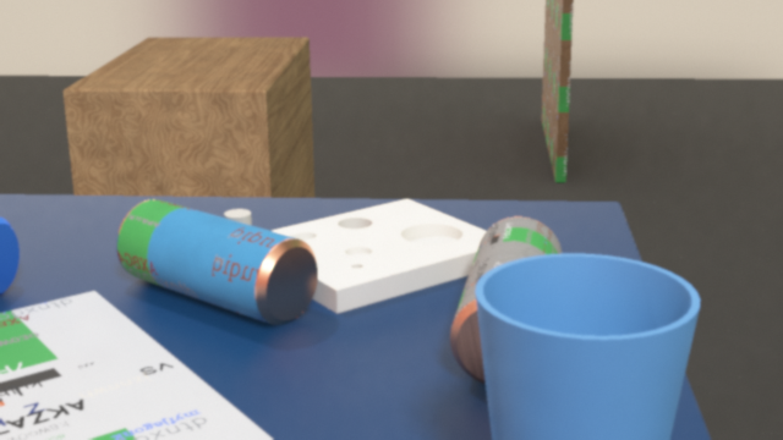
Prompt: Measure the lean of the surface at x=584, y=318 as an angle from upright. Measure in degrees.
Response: 7°.

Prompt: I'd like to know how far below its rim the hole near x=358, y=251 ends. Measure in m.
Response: 0.004 meters.

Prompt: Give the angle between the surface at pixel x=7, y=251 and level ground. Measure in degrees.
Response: 90°.

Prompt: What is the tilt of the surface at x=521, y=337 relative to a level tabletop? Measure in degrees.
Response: 83°.

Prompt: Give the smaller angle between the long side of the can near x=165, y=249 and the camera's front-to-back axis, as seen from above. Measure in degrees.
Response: 51°.

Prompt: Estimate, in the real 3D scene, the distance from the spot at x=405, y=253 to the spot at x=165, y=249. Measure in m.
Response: 0.156 meters.

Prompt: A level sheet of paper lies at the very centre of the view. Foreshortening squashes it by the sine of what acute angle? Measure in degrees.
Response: 19°.

